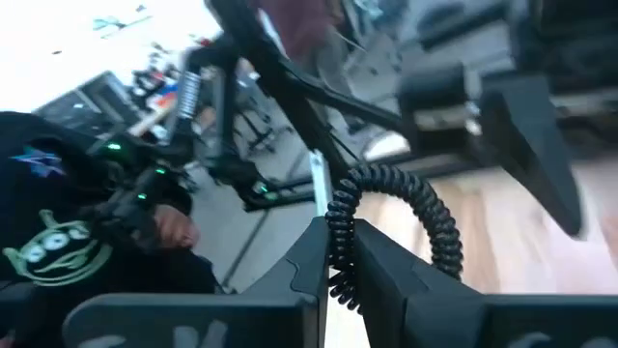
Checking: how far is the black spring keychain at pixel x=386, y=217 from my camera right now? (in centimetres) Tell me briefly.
It's 47.8cm away.

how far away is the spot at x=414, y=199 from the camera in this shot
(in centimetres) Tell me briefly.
About 10.5cm from the camera.

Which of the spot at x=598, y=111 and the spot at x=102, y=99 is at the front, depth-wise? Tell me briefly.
the spot at x=598, y=111

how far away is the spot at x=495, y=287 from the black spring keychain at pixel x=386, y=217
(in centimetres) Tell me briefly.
18.5cm

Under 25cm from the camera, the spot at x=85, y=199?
No

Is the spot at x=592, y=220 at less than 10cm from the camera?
No

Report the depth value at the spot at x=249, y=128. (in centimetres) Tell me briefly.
That's 379.9cm.

